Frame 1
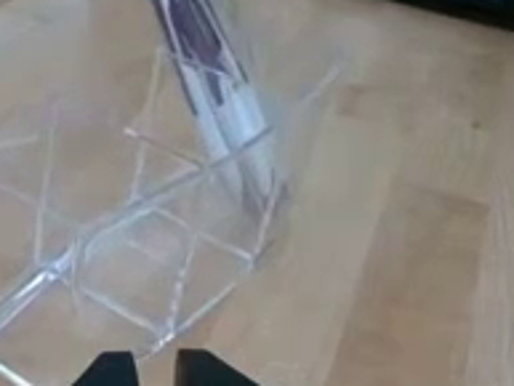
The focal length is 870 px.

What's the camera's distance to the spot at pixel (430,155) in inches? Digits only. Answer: 19.9
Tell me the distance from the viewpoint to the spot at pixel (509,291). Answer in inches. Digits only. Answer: 16.1
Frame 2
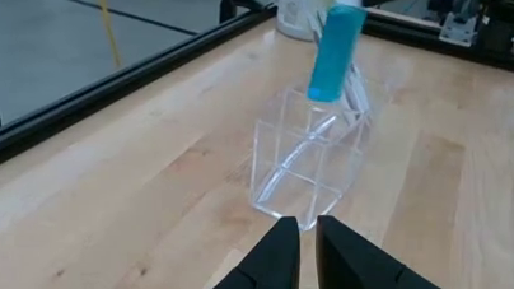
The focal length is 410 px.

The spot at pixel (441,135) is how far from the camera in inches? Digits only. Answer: 17.5
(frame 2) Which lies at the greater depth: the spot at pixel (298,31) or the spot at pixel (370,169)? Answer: spot at pixel (298,31)
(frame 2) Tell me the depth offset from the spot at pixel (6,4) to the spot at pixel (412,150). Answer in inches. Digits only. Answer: -111.9
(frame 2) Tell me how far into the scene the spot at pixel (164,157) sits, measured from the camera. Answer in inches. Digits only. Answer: 14.4
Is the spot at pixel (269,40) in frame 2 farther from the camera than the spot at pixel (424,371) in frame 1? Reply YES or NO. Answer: YES.
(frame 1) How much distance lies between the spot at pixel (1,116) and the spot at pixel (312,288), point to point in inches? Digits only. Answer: 7.4
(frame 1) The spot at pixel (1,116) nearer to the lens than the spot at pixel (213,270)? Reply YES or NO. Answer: NO.
